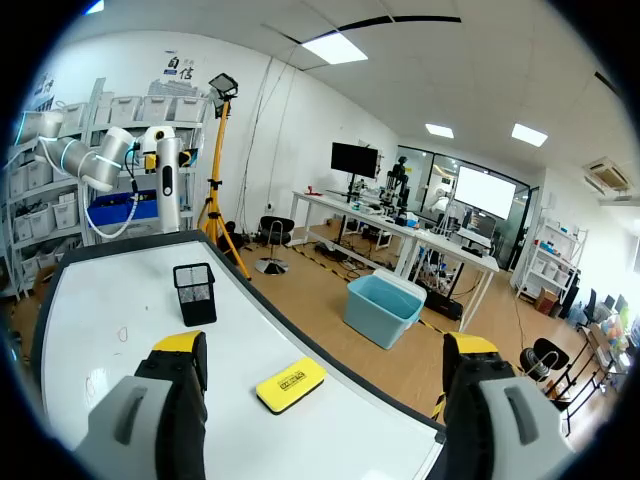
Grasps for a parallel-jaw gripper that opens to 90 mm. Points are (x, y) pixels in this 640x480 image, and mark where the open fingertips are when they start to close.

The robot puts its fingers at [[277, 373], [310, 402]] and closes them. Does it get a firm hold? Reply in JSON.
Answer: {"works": true}

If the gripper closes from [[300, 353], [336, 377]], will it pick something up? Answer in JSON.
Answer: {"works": false, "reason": "slips"}

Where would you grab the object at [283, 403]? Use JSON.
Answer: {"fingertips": [[278, 371], [311, 402]]}

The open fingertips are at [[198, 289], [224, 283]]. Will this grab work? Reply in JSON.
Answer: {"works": true}

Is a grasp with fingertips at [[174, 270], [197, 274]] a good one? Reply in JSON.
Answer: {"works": false, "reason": "finger_hits_object"}

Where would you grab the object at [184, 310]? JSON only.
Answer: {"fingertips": [[173, 289], [215, 283]]}

